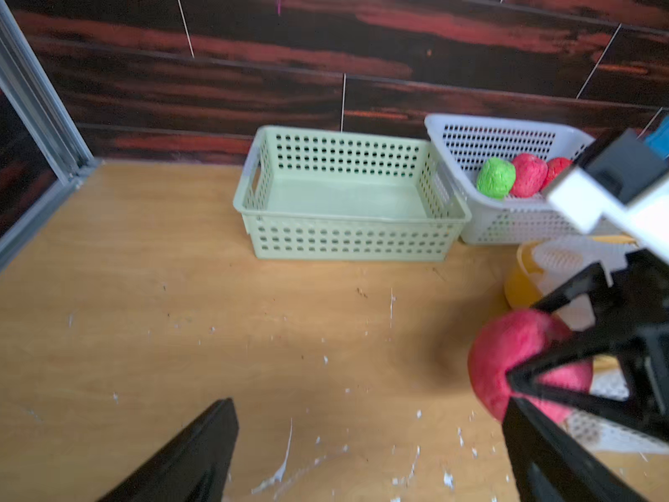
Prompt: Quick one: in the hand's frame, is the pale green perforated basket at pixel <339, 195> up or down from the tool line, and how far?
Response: Down: 4.6cm

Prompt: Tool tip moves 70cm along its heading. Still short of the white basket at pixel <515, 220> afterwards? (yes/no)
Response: No

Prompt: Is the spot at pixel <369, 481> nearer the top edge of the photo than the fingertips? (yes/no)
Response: No

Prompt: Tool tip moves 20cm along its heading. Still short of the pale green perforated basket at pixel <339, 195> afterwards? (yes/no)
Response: Yes

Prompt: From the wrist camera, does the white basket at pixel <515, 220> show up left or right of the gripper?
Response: right

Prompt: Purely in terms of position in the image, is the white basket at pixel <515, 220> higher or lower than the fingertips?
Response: Higher

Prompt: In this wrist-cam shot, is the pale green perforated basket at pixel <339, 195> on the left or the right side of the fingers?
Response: left

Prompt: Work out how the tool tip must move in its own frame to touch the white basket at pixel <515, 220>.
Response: Right: 20.9cm, down: 5.0cm, forward: 30.7cm

